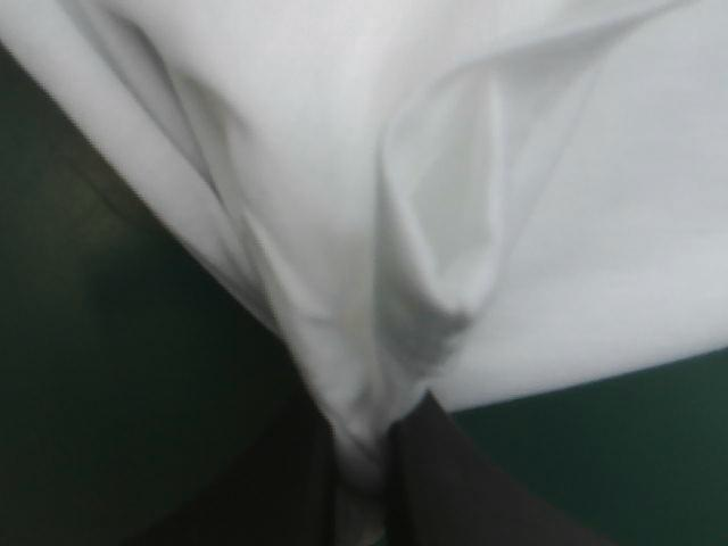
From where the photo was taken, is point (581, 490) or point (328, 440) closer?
point (328, 440)

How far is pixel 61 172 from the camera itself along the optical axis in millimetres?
103

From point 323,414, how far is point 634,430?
7.6cm

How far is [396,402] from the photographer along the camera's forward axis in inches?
3.69

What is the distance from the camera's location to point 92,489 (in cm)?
12.9

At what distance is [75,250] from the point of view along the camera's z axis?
0.107 m

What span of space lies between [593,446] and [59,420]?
0.383 feet

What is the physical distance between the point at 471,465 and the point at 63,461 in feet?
0.318

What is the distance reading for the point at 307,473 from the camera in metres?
0.074

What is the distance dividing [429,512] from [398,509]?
0.043 ft

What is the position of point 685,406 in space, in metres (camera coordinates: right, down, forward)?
(0.070, 0.035, 0.123)

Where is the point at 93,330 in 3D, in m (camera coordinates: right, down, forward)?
(-0.053, 0.017, 0.114)

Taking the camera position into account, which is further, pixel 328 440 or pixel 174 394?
pixel 174 394

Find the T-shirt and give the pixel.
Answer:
[375,284]

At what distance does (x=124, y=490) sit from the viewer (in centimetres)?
12.9

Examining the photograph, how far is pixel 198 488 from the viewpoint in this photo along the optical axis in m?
0.129

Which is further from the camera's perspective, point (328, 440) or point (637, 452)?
point (637, 452)

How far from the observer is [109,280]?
110mm
